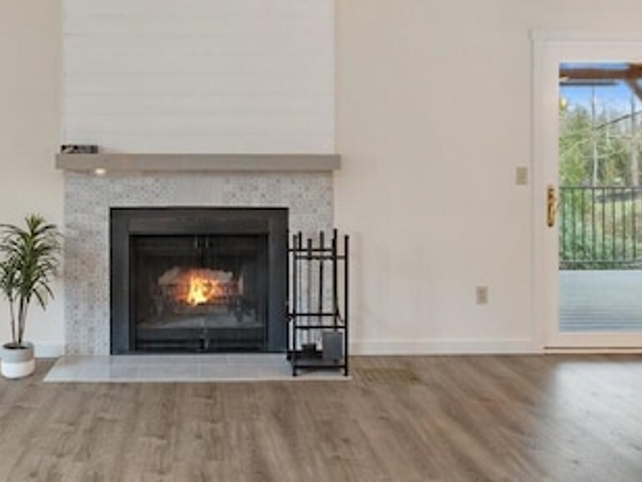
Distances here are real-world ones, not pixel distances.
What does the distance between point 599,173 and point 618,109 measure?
463 millimetres

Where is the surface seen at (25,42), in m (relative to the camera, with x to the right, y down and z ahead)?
(-1.94, -1.30, 4.21)

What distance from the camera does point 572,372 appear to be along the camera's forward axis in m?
4.60

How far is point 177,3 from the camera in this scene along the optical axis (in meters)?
4.31

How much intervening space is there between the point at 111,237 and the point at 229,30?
1592 millimetres

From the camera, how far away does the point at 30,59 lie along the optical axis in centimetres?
423

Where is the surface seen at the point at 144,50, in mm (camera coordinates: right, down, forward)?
(-1166, -1256, 4328)

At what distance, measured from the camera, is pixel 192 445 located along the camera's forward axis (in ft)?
10.6

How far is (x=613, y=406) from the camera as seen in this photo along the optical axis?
13.2 ft

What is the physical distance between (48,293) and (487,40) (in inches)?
133

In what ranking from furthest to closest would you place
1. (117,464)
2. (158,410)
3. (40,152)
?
(40,152) → (158,410) → (117,464)

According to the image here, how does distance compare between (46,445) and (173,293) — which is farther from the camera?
(173,293)

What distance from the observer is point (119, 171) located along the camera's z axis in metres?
4.35

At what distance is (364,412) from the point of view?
12.4 ft

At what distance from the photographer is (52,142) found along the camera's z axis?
4.32 metres

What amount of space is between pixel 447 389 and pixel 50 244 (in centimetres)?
261

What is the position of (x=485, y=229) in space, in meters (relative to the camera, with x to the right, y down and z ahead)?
(1.08, -0.10, 4.85)

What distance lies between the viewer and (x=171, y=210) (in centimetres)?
453

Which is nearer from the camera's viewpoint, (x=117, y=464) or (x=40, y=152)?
(x=117, y=464)

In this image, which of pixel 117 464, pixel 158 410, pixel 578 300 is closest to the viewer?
pixel 117 464

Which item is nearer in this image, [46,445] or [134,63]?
[46,445]

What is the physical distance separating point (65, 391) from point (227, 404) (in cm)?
94

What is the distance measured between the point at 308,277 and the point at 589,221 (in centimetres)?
197
